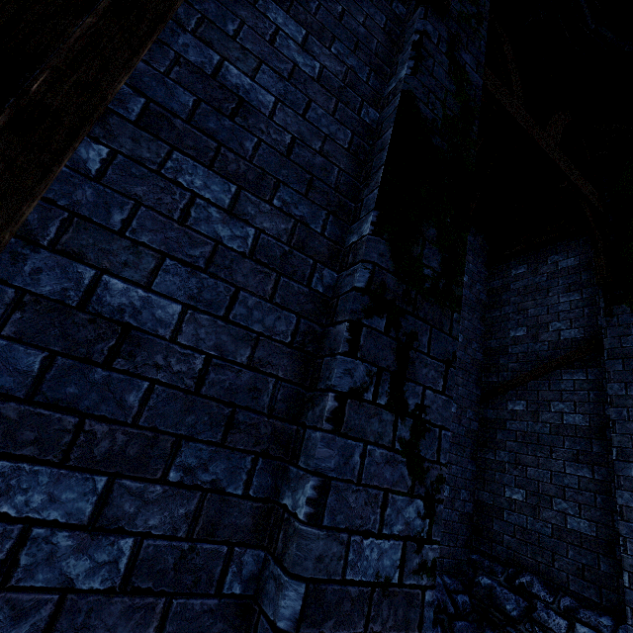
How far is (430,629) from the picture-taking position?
4.88ft

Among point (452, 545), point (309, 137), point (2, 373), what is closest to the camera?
point (2, 373)

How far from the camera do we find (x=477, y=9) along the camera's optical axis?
3.21 m

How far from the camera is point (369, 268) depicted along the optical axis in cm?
177

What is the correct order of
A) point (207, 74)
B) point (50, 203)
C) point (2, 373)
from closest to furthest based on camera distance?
point (2, 373), point (50, 203), point (207, 74)

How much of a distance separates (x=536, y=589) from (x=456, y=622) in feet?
4.23

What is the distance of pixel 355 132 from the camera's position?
236 centimetres

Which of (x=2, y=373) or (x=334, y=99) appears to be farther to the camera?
(x=334, y=99)

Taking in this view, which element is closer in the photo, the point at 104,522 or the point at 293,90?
the point at 104,522

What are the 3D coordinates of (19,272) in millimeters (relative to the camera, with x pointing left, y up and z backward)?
(1151, 170, -1226)

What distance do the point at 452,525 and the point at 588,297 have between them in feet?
15.8

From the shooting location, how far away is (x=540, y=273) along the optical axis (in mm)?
6785

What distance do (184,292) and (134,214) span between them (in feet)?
1.39

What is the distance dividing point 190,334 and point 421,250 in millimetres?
1455

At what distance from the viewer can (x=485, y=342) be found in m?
7.26

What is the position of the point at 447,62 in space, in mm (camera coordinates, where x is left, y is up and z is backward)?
(-1107, 2143, -2674)

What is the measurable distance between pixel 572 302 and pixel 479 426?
3.02 metres

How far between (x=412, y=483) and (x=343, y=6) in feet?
11.6

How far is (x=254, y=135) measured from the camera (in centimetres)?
190

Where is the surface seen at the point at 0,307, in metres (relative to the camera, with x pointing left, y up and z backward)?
(1.18, 0.03, -1.18)

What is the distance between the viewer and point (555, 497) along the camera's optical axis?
509cm

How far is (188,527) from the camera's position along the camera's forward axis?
1335 mm

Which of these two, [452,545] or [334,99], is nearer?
[334,99]
